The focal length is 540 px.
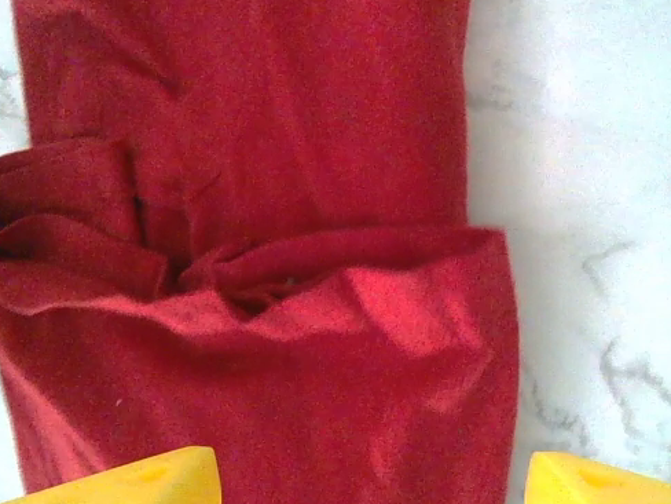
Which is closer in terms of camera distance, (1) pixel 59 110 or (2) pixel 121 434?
(2) pixel 121 434

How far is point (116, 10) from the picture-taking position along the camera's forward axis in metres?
0.221

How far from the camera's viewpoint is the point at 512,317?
0.459 ft

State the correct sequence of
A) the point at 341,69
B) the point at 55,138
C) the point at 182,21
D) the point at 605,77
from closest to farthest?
the point at 605,77, the point at 341,69, the point at 182,21, the point at 55,138

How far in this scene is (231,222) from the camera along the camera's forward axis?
0.198 meters

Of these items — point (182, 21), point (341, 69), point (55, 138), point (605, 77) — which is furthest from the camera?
point (55, 138)

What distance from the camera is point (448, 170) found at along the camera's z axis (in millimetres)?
154

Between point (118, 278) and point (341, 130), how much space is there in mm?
114

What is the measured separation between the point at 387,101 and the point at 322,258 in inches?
1.96

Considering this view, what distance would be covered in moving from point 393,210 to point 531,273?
0.046m

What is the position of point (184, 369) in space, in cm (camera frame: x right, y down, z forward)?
(-5.7, 4.5, 20.9)

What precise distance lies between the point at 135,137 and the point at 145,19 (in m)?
0.045

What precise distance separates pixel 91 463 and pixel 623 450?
0.654 ft

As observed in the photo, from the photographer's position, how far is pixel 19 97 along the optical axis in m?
0.285

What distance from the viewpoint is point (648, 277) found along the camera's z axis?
5.61 inches

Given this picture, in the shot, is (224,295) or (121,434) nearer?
(224,295)

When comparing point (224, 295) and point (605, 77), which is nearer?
point (605, 77)

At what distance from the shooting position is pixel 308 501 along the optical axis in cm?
17.5

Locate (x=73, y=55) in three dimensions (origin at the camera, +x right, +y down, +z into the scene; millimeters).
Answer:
(-112, -84, 240)

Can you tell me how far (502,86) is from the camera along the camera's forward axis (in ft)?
0.514

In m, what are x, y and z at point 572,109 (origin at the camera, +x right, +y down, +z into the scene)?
(0.066, -0.040, 0.147)

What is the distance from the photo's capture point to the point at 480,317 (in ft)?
0.455

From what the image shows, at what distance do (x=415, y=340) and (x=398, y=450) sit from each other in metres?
0.036
